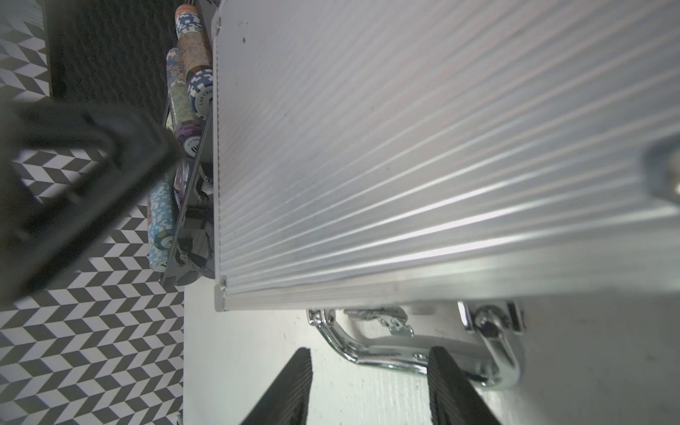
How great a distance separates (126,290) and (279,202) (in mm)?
586

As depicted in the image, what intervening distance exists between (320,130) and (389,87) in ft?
0.103

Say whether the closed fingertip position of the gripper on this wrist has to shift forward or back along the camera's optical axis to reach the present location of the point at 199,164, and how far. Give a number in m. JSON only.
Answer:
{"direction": "forward", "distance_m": 0.159}

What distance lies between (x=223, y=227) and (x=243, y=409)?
20.9cm

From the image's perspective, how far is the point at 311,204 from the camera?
9.4 cm

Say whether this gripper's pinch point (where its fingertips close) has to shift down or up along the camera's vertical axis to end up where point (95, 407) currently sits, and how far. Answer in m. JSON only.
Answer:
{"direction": "down", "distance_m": 0.267}

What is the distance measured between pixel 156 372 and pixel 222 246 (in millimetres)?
528

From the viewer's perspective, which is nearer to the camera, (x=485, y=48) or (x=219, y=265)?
(x=485, y=48)

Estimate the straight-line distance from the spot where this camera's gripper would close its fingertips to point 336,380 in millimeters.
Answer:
76

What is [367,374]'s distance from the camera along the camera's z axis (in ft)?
0.452

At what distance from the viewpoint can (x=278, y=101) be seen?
113 millimetres

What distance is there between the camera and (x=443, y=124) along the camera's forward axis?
0.059 m

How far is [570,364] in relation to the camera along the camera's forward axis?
8.0cm

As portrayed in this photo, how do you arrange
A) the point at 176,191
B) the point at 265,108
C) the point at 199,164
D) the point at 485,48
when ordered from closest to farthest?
1. the point at 485,48
2. the point at 265,108
3. the point at 199,164
4. the point at 176,191

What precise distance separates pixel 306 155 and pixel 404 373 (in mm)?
108

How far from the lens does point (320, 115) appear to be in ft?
0.299

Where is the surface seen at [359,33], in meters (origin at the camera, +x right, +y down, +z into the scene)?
(0.004, -0.057, 0.078)

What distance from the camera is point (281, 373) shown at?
8.1 cm

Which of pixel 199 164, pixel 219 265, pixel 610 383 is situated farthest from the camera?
pixel 199 164

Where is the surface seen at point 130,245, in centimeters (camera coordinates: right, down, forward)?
(-46.8, 5.5, 51.3)

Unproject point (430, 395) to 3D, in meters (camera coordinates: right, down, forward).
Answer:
(0.029, 0.058, 0.084)

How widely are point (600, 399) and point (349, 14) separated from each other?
144mm

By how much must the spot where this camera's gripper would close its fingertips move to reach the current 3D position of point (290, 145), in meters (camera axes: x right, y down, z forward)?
(-0.025, -0.081, 0.010)

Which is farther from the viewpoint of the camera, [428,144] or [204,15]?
[204,15]

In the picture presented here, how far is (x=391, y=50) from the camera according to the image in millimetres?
69

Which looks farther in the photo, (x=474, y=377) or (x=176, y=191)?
(x=176, y=191)

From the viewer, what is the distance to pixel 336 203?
0.084 metres
